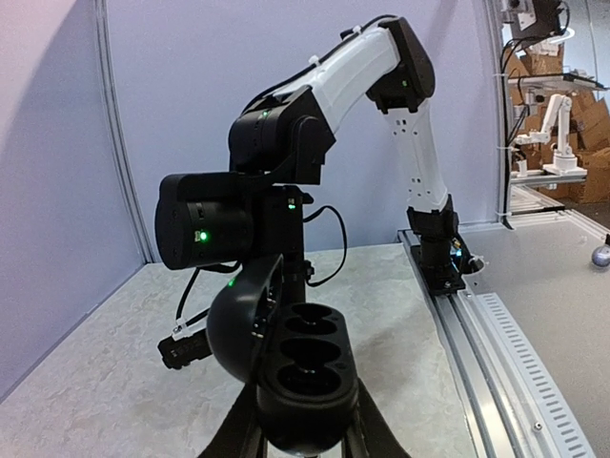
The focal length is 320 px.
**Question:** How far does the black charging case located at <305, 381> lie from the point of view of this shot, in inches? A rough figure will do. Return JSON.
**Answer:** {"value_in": 3}

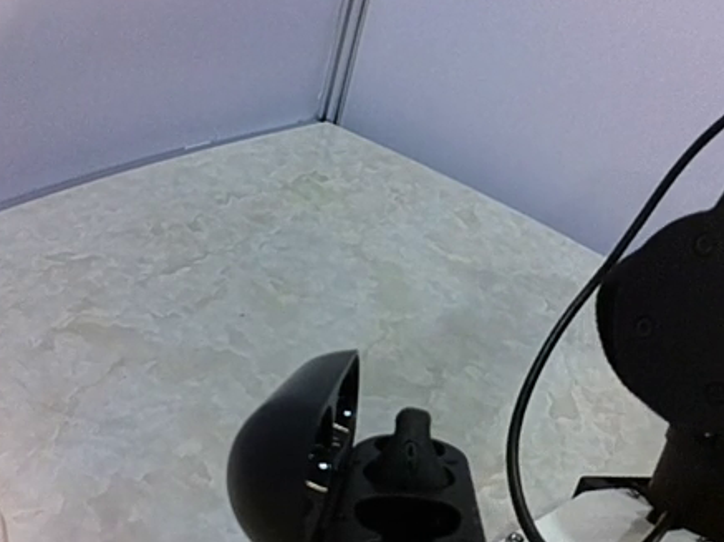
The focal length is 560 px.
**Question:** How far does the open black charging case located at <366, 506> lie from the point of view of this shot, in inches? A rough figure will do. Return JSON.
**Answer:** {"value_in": 3}

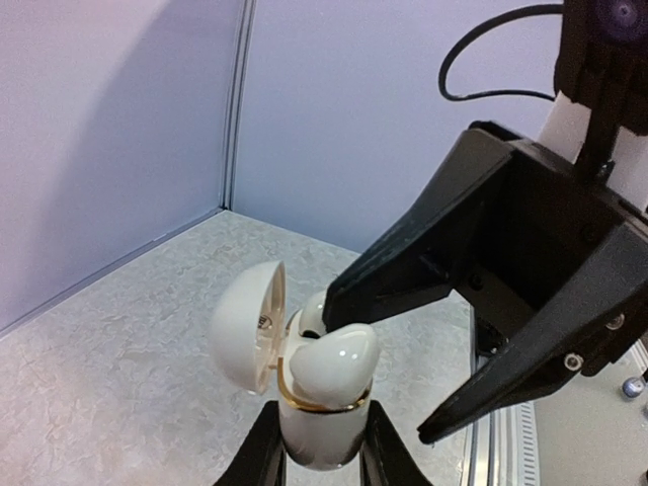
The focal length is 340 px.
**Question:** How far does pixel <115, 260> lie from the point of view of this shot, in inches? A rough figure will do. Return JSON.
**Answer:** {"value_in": 26}

